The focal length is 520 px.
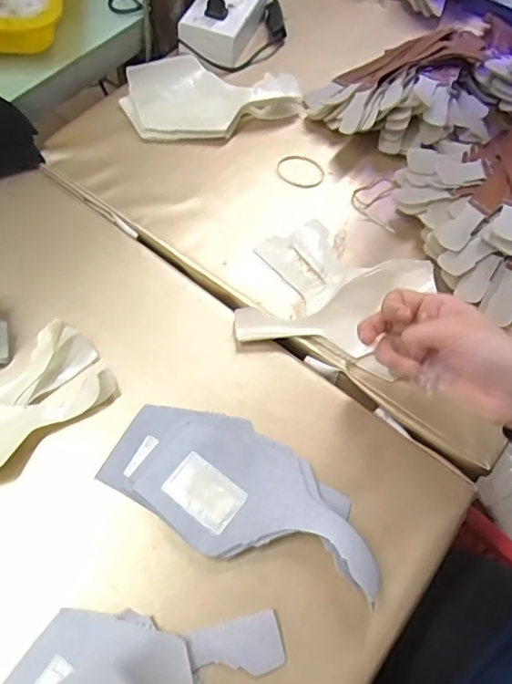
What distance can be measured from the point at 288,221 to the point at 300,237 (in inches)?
0.85

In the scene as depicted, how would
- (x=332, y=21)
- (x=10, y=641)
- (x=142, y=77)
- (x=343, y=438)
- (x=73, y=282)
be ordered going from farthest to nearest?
(x=332, y=21), (x=142, y=77), (x=73, y=282), (x=343, y=438), (x=10, y=641)

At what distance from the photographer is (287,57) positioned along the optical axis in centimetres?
63.4

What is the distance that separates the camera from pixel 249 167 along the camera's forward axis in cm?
54.2

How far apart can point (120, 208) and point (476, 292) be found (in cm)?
34.3

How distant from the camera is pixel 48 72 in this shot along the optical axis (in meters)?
0.54

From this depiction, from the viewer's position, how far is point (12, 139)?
50.7 cm

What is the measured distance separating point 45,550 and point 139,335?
0.18m

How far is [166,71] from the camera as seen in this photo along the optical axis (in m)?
0.54

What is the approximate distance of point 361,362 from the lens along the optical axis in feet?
1.47

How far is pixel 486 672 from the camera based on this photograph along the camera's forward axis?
39.4 centimetres

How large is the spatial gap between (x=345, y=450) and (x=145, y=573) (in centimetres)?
17.7

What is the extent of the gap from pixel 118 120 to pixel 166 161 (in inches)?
3.04

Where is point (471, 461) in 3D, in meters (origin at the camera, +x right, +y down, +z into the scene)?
(0.173, 0.096, 0.417)

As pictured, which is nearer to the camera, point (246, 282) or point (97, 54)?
point (246, 282)

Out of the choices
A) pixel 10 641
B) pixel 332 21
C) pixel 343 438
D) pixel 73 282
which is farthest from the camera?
pixel 332 21

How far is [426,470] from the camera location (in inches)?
16.33

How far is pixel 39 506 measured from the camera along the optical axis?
0.39m

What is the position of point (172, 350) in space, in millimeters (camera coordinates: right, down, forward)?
(-72, 7, 449)

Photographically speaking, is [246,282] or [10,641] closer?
[10,641]

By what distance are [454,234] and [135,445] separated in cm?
33.8

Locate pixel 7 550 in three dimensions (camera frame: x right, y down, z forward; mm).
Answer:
(-179, 150, 376)
